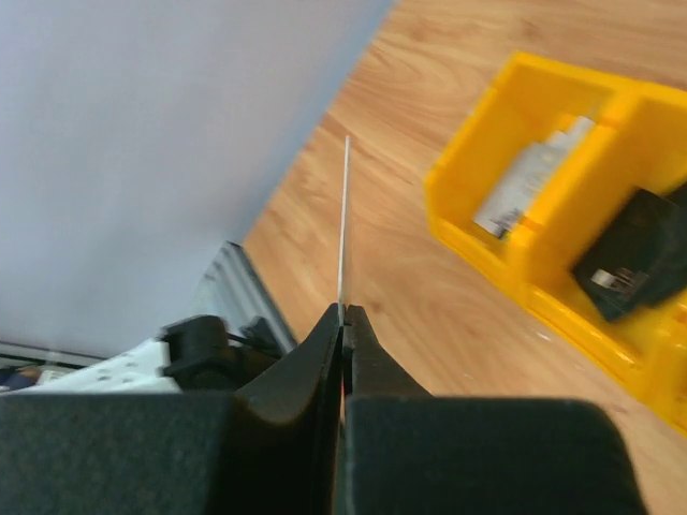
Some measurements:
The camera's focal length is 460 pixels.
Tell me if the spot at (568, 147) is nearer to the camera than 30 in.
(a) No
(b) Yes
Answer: b
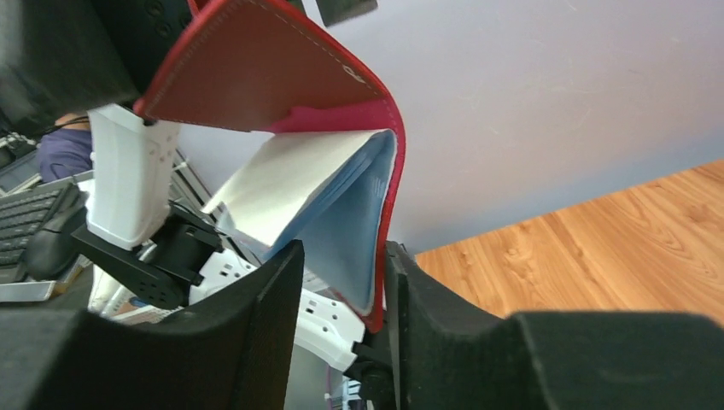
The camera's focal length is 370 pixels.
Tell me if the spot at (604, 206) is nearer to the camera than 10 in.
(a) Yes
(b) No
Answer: b
